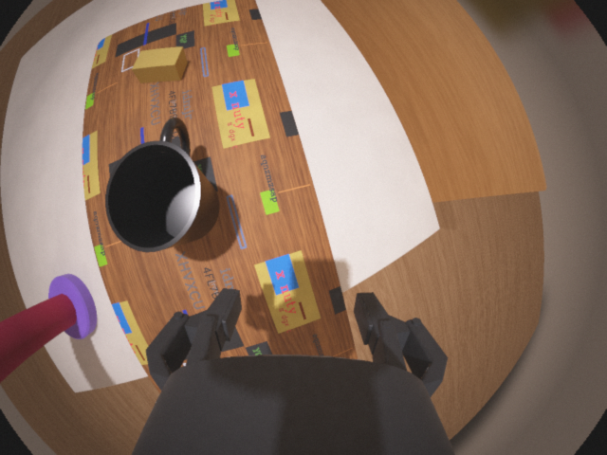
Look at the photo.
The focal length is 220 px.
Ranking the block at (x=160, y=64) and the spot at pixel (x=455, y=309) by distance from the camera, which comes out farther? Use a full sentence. Checking the block at (x=160, y=64) against the spot at pixel (x=455, y=309), the farther from the camera turns out to be the spot at pixel (x=455, y=309).
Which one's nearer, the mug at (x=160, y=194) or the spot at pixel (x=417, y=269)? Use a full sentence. Comparing how far the mug at (x=160, y=194) and the spot at pixel (x=417, y=269) are from the camera, the nearer is the mug at (x=160, y=194).
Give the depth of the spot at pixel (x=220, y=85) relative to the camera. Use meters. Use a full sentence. The camera is separated from the spot at pixel (x=220, y=85) by 0.224 m.
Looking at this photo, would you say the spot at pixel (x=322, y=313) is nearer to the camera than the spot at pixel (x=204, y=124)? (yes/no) No.
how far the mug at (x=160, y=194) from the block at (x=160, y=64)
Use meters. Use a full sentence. Measured point to point, the mug at (x=160, y=194) and the block at (x=160, y=64) are 0.161 m apart.
